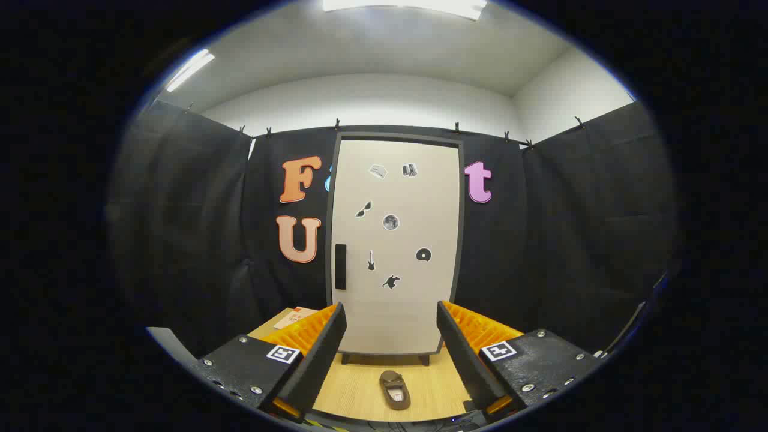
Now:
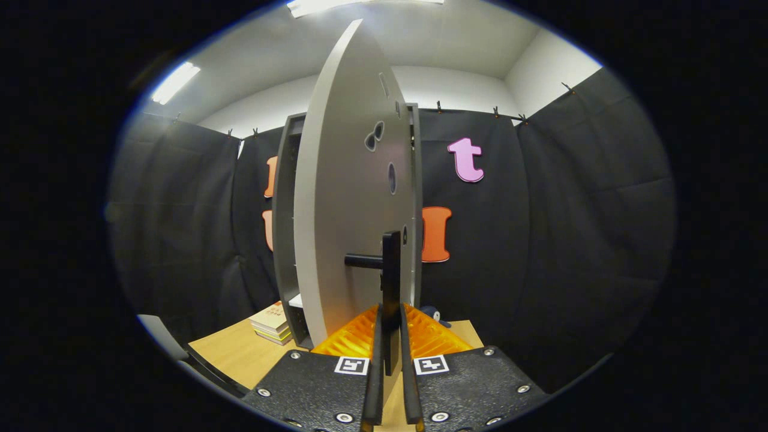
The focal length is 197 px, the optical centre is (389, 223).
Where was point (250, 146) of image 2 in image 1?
[262, 145]
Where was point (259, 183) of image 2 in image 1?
[272, 186]
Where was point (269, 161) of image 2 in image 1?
[285, 164]
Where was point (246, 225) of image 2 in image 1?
[257, 229]
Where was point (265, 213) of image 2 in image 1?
[280, 219]
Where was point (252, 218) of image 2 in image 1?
[263, 222]
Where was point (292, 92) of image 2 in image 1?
[307, 93]
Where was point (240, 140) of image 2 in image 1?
[251, 138]
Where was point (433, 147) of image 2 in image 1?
hidden
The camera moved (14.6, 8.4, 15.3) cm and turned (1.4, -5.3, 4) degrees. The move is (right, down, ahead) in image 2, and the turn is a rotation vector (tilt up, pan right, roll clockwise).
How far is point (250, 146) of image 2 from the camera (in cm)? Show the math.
Same point in image 1: (262, 145)
Lens distortion: too large to triangulate
Estimated depth: about 101.0 cm
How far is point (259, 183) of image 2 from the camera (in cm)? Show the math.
Same point in image 1: (272, 186)
Lens distortion: too large to triangulate
Estimated depth: about 96.3 cm
